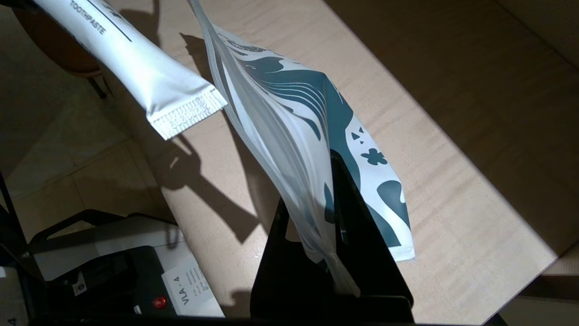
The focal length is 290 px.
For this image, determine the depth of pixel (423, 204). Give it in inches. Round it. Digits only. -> 8
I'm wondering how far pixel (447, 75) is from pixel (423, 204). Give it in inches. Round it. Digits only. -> 5
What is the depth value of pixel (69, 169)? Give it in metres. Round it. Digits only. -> 1.03
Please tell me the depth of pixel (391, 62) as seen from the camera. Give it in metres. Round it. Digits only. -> 0.26
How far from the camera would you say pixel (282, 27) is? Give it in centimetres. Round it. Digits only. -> 27
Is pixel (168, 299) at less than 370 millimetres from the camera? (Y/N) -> N
